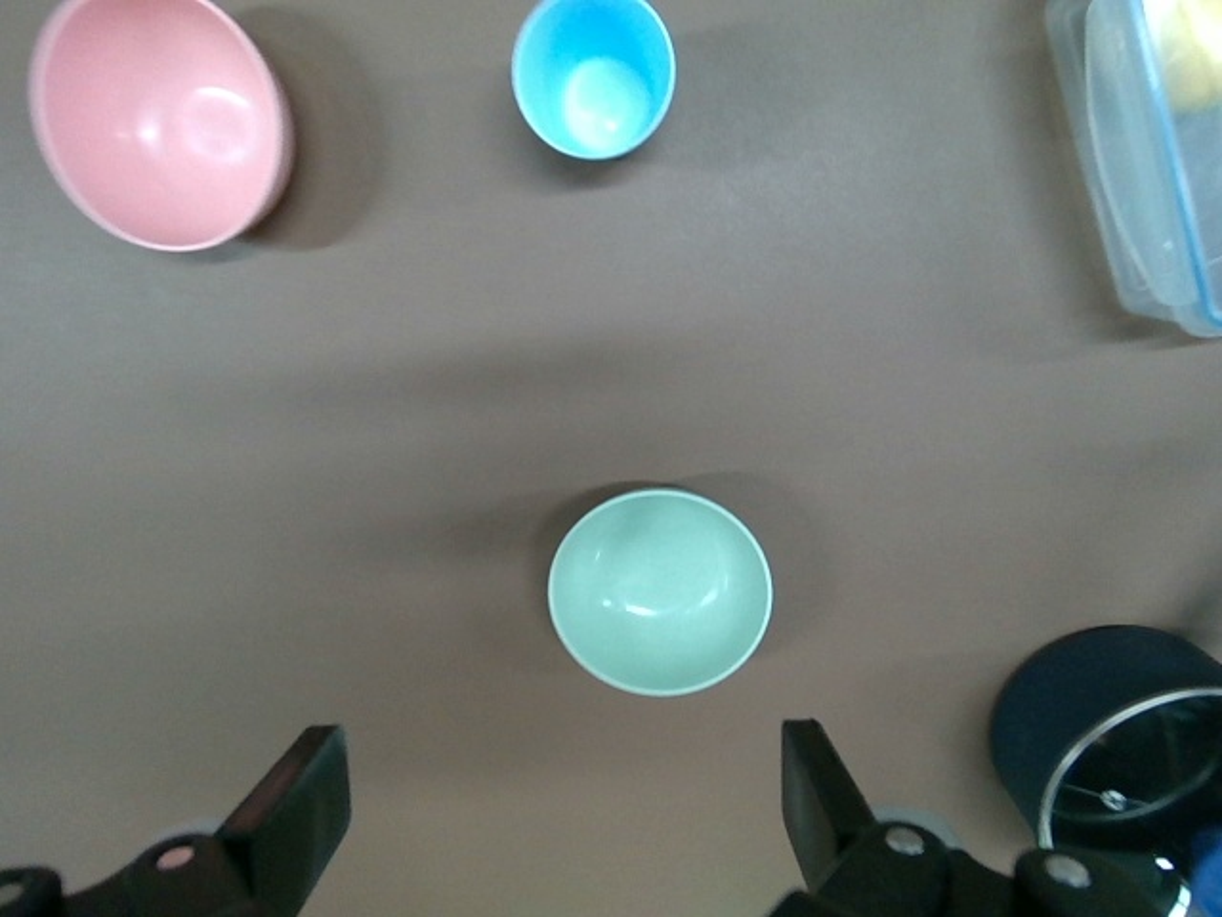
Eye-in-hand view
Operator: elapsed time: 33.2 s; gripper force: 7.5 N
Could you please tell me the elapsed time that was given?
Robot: The elapsed time given is 33.2 s.
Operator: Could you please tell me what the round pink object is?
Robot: A pink bowl
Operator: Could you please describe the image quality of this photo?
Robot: The photo is slightly soft and grainy, but the main objects are easy to make out.
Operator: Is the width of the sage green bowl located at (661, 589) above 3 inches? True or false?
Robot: true
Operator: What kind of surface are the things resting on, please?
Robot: A plain, greyish-brown flat surface
